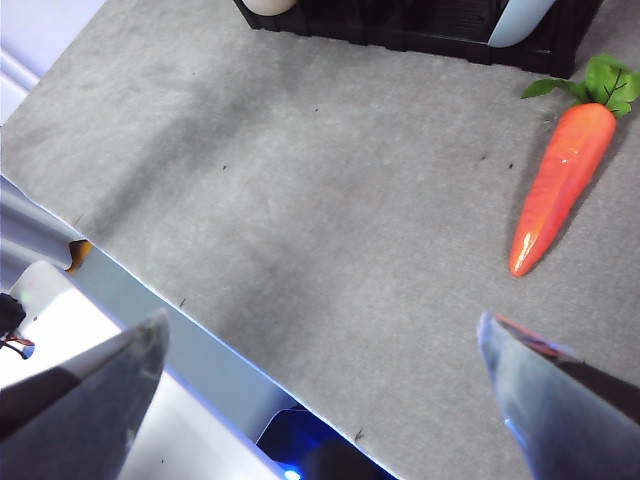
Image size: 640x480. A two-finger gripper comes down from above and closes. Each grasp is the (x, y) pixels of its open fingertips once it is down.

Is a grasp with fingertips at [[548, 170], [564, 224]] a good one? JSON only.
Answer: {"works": false, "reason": "too_narrow"}

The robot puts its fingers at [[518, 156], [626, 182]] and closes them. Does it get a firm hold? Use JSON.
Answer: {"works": true}

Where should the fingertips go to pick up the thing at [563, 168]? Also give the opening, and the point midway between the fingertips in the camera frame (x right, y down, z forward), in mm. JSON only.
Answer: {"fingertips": [[518, 188], [591, 210]], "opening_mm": 53, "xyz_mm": [172, -30, 345]}

